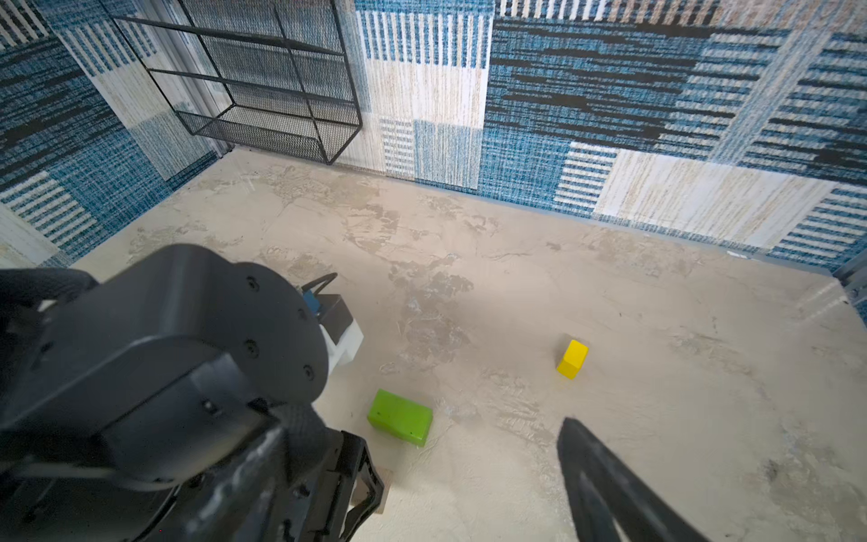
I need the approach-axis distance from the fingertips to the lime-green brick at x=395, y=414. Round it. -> About 15 cm.
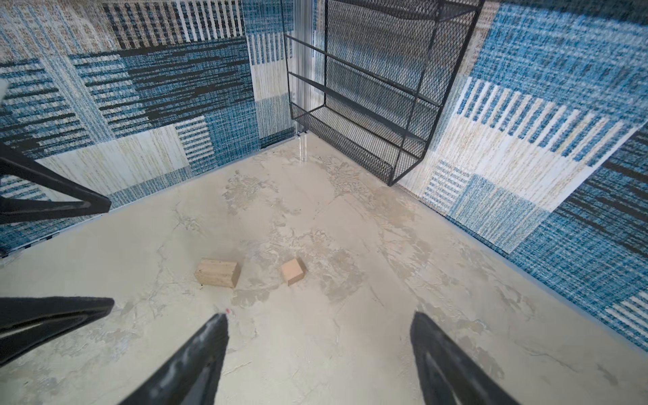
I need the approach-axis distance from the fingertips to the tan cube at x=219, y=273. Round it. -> About 21 cm.
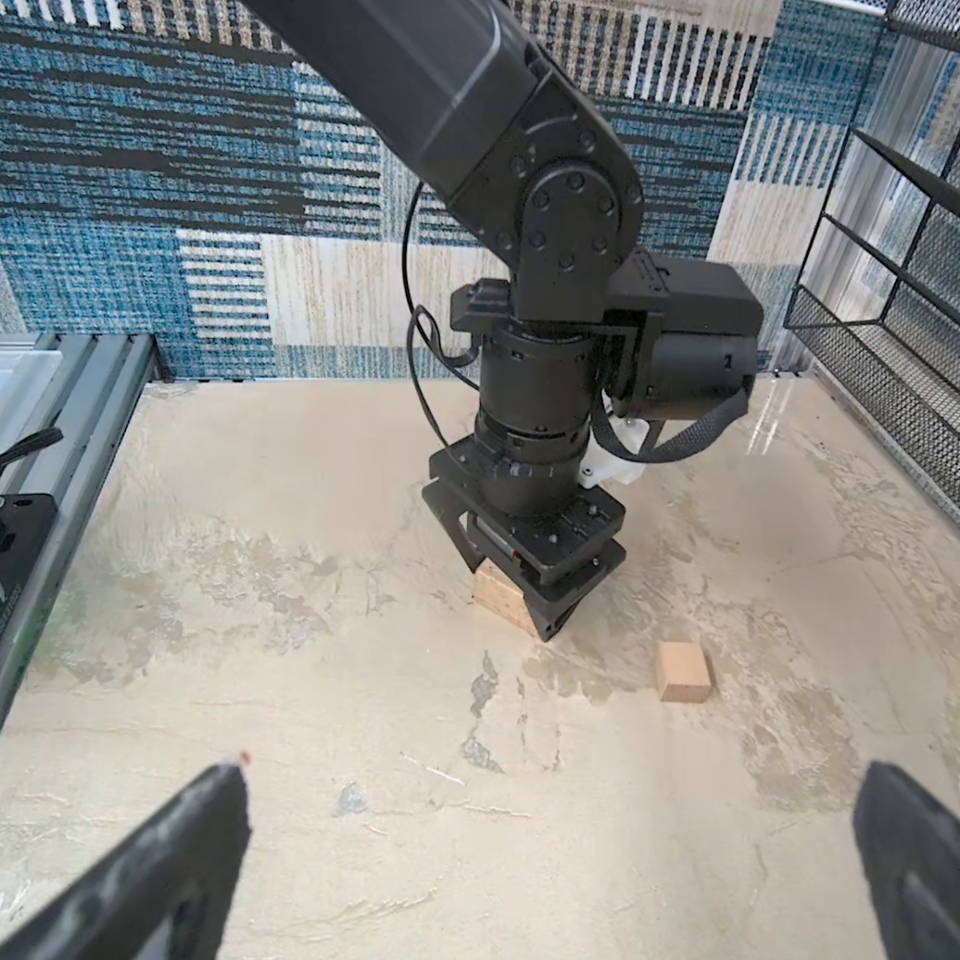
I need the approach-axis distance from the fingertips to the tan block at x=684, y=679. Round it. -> About 23 cm.
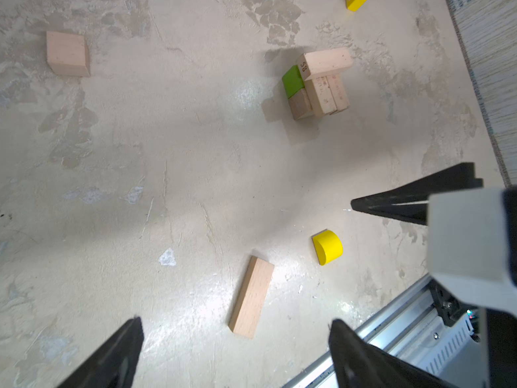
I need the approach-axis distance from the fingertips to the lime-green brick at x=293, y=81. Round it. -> About 26 cm.
